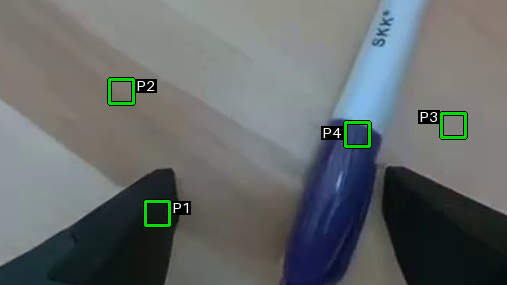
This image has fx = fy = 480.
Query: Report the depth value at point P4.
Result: 10.0 cm
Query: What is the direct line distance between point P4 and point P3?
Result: 2.5 cm
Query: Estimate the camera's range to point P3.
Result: 10.9 cm
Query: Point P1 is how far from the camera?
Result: 9.0 cm
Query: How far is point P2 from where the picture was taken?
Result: 10.7 cm
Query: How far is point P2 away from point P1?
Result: 3.2 cm
